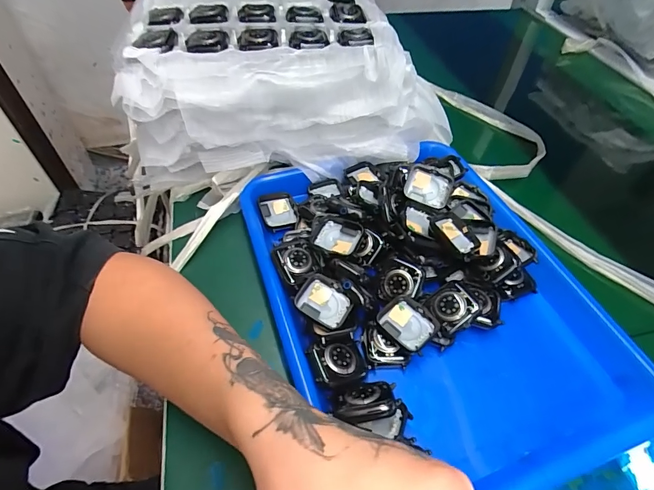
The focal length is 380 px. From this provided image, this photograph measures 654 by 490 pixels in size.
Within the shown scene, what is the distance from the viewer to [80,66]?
1355 millimetres

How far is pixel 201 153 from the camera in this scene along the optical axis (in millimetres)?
393

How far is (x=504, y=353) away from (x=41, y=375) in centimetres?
36.8

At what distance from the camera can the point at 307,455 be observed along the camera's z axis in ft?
0.535

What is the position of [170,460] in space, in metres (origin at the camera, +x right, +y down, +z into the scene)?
(-0.103, 0.142, 0.259)

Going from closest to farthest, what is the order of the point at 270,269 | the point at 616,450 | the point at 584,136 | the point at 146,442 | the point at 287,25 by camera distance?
the point at 616,450
the point at 270,269
the point at 287,25
the point at 584,136
the point at 146,442

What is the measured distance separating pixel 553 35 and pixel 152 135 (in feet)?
2.806

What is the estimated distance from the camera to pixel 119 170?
154.6 centimetres

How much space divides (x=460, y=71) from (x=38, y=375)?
3.251 ft

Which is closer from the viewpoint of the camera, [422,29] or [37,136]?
[422,29]

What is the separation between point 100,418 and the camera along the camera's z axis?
0.829 m

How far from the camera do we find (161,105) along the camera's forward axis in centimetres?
33.8

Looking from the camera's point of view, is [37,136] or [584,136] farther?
[37,136]

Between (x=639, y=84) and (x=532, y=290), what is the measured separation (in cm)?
51.2

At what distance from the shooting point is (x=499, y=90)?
90.7 cm

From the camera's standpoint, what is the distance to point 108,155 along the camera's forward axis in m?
1.515

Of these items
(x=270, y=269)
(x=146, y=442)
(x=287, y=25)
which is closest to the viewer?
(x=270, y=269)

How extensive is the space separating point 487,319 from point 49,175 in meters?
1.343

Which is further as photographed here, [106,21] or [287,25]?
[106,21]

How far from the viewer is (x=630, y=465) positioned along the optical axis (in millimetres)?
262

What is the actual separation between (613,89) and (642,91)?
0.055 m

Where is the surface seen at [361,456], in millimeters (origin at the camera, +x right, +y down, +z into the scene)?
(15, 88, 162)

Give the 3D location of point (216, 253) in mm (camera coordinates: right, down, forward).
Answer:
(-111, 8, 391)
